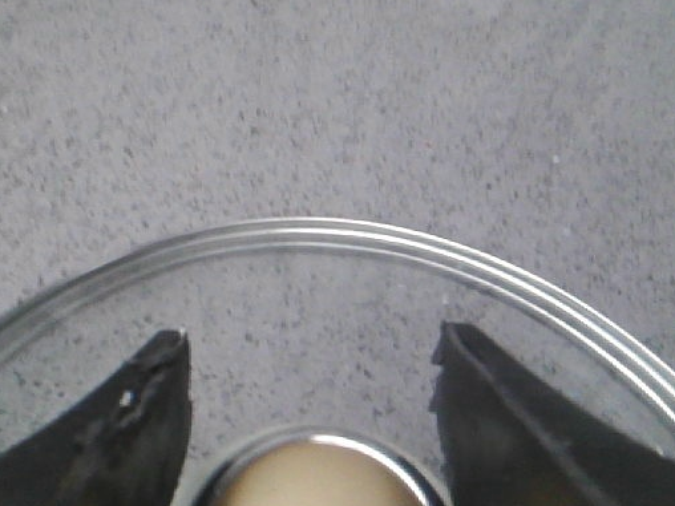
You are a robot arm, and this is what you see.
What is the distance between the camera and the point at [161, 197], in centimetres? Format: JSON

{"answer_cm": 24.7}

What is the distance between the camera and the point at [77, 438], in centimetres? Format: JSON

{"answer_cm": 7.3}

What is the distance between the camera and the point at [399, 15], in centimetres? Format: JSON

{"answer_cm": 35.1}

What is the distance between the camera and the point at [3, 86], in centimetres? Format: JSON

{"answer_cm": 28.3}

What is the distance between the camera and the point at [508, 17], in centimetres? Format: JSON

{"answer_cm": 35.8}

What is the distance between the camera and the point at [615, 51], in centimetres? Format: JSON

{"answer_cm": 34.2}

